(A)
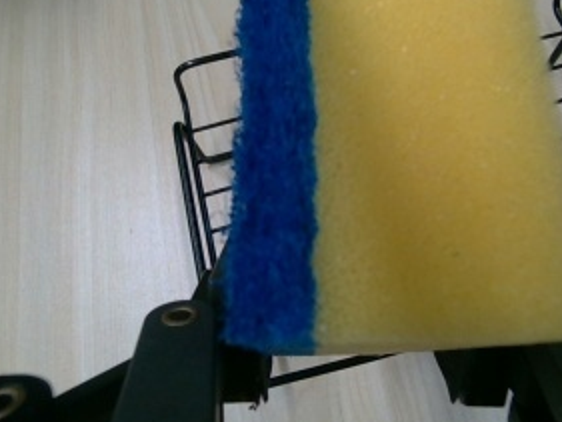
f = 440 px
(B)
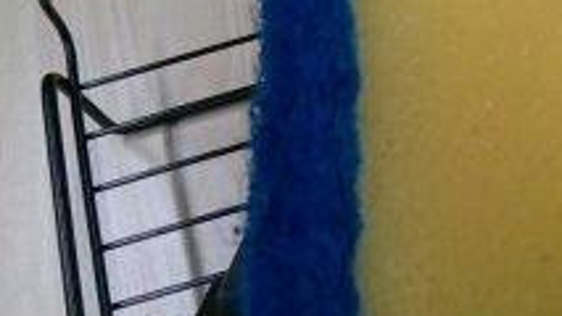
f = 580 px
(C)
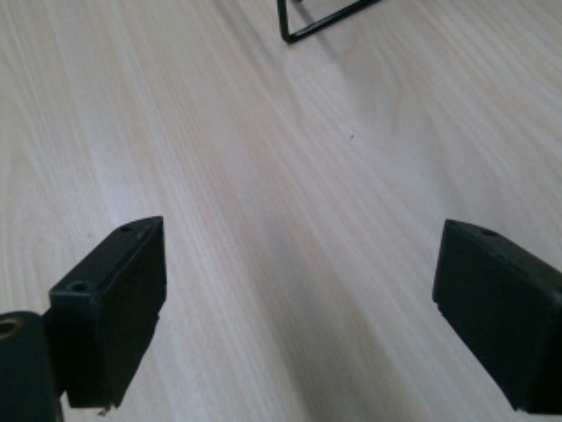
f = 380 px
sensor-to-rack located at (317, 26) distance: 0.199 m
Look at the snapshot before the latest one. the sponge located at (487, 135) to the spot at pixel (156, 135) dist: 0.167 m
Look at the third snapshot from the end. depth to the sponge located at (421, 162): 0.065 m
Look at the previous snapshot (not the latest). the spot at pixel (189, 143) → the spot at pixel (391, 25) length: 0.152 m
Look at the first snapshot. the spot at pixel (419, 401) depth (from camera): 0.190 m
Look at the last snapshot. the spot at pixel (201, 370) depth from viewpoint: 0.149 m
